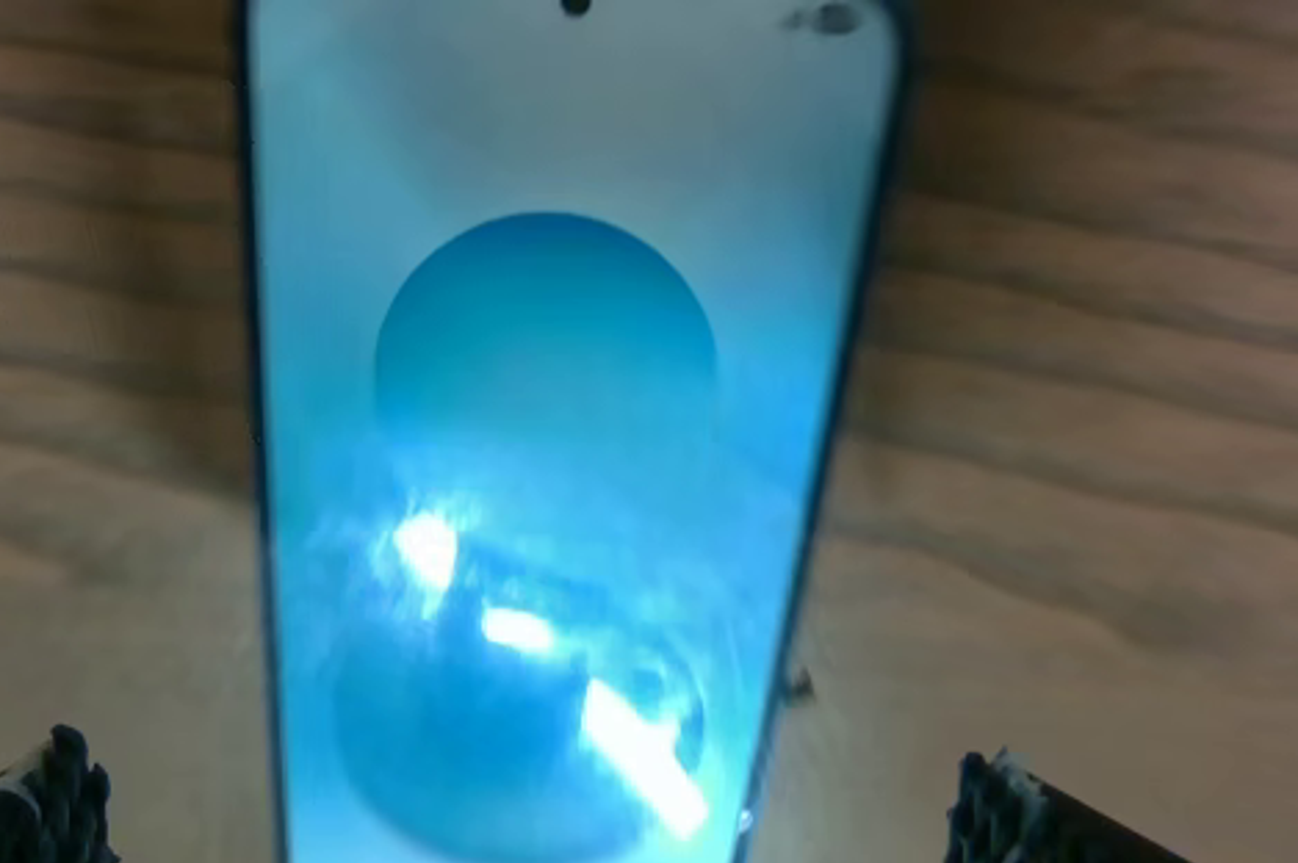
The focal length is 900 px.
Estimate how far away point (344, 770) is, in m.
0.137
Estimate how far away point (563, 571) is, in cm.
12.3
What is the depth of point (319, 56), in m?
0.099
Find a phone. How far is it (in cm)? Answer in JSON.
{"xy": [565, 178], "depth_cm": 10.3}
